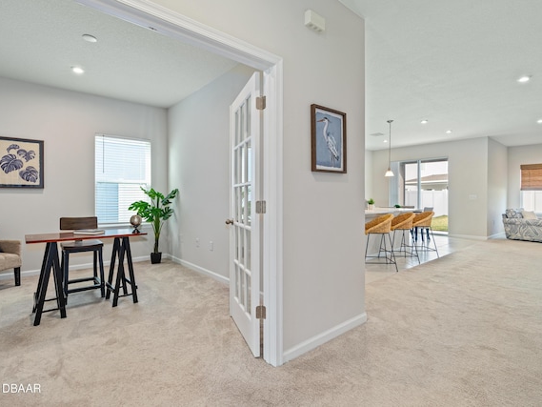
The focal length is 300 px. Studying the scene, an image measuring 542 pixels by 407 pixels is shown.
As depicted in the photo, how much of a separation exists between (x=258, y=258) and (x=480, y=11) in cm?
282

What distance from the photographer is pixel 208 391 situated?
67.6 inches

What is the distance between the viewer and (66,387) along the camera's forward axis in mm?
1747

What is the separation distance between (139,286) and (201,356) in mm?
1990

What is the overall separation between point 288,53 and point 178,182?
11.6 ft

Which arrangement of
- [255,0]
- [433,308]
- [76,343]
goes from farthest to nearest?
[433,308], [76,343], [255,0]

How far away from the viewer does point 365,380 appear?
1.82m

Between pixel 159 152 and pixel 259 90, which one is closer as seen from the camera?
pixel 259 90

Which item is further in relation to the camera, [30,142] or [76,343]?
[30,142]

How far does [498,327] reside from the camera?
8.40 ft

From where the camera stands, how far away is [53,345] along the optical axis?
7.31 ft

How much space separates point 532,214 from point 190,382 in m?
9.90

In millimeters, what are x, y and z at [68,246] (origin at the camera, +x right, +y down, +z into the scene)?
(-2036, 429, 2982)

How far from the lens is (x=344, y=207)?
2.45 meters

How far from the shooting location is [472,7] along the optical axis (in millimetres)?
2531

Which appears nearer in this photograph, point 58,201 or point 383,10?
point 383,10

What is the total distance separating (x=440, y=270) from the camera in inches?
180

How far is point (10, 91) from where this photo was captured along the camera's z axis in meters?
4.09

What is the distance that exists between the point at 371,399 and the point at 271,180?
54.7 inches

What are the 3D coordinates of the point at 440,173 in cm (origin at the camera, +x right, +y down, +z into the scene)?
(509, -89, 902)

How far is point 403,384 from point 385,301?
4.85 feet

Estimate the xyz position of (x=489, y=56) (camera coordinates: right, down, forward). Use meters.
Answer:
(2.47, -1.66, 3.41)

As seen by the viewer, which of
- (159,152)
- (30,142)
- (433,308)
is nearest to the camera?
(433,308)
